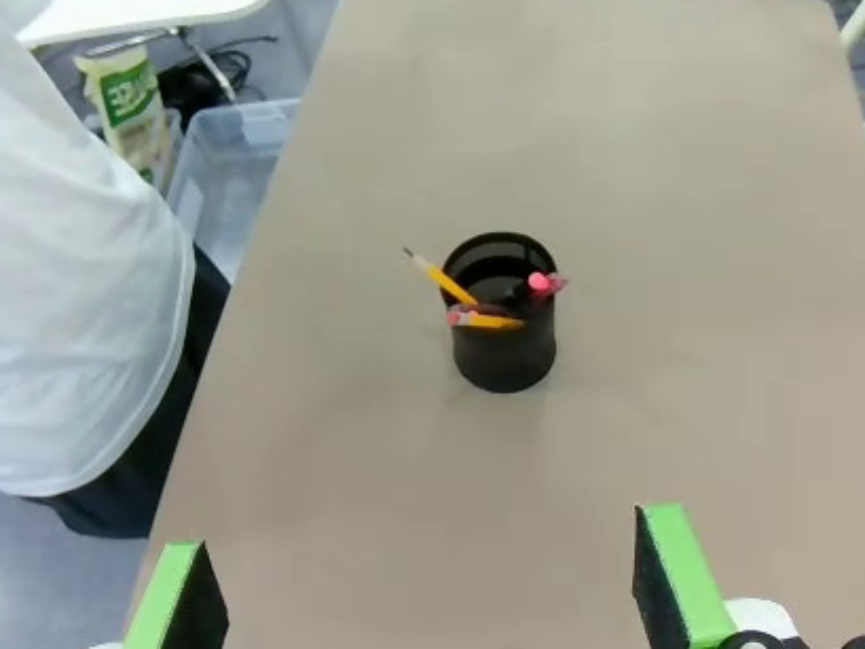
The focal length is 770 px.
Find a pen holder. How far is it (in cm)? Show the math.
Position in the image: (506, 360)
Edge pixels: (499, 233), (499, 392)
Span in pixels = 392 - 233 = 159 px
Real span ~ 12.1 cm
Distance = focal length * real span / span in pixels = 770 * 12.1 / 159 = 58.6 cm
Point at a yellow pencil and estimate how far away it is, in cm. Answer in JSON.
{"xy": [449, 286], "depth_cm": 54.3}
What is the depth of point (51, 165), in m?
0.593
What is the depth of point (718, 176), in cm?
67.2
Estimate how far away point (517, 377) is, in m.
0.576
